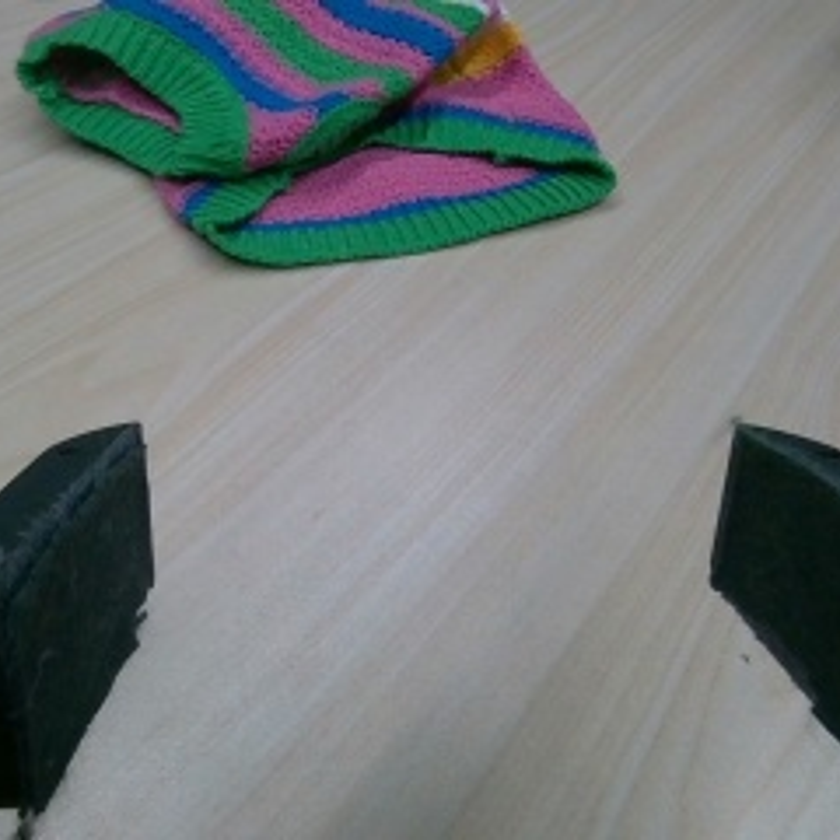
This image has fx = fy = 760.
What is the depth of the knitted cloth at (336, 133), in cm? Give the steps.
Physical size ≈ 19.9 cm
Edge pixels: (75, 133), (589, 133)
Size in the image = 589 - 75 = 514 px
Depth = focal length · physical size / size in the image = 760 · 19.9 / 514 = 29.4 cm
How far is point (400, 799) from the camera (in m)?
0.145
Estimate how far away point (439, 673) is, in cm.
16.1
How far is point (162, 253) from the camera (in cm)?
25.8
